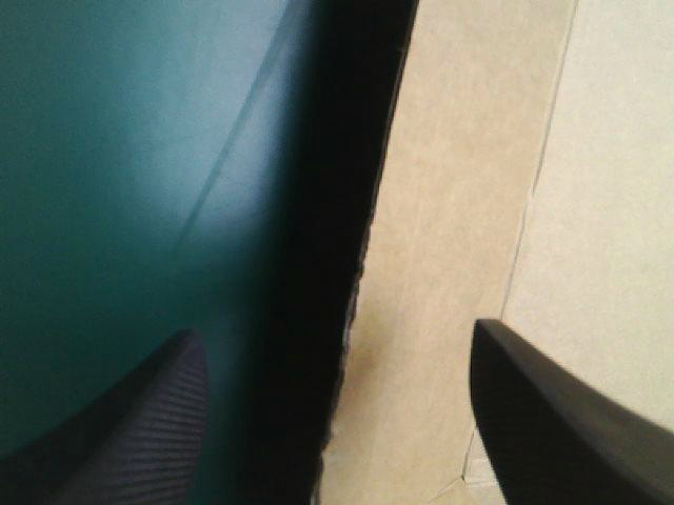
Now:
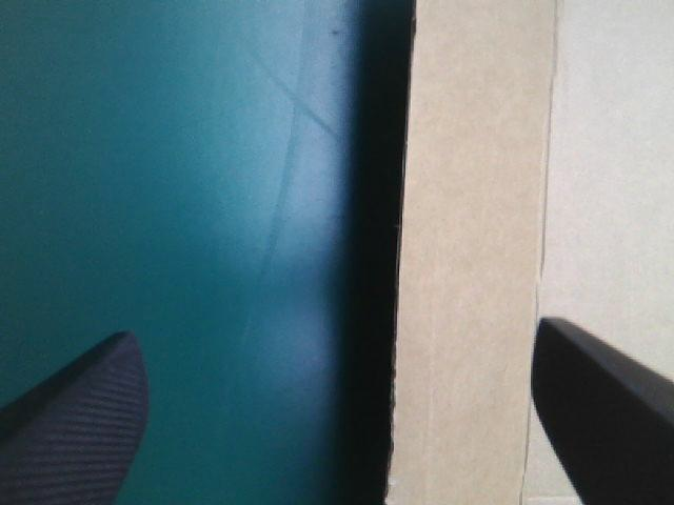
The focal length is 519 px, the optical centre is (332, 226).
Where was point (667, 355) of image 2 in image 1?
[670, 287]
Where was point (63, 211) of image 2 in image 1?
out of view
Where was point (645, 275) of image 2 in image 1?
[670, 194]
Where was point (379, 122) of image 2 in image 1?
out of view
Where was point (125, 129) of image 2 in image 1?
out of view
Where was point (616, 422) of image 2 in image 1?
on the gripper
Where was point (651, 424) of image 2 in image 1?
on the gripper
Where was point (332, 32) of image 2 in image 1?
out of view
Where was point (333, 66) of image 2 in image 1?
out of view
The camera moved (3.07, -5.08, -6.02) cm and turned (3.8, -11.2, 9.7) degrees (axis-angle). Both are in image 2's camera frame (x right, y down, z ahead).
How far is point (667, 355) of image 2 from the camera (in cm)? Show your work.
Same point in image 1: (670, 287)
Lens distortion: small
Without the rotation = (670, 287) rotated by (-3.8, 11.2, -9.7) degrees = (851, 258)
Disparity in x = 851 - 667 = 184 px
Pixels from centre = 851 - 332 = 519 px
Depth = (focal length · move right - pixels from centre · move ahead) / disparity = (519 · 3.07 - 519 · (-6.02)) / 184 = (1593.33 - (-3124.38)) / 184 = 4717.71 / 184 = 25.6 cm
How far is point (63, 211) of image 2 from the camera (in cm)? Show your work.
Same point in image 1: out of view, so can't triangulate
Depth by eye ≈ 20.0 cm
